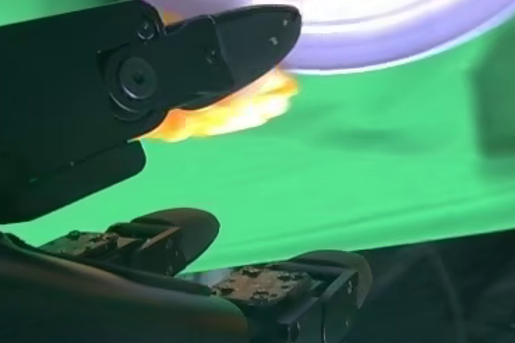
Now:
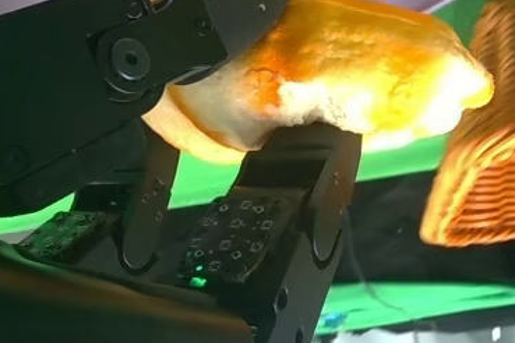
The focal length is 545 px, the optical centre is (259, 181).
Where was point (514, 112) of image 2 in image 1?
out of view
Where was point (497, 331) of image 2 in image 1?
out of view
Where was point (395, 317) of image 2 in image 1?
out of view
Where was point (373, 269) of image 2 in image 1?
out of view
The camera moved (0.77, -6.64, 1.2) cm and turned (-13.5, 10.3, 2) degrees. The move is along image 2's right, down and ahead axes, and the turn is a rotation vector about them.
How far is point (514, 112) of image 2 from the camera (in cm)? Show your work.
In image 1: out of view, so can't triangulate
Depth by eye ≈ 19.4 cm
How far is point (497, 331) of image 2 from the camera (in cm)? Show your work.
In image 1: out of view, so can't triangulate
Depth by eye ≈ 138.5 cm
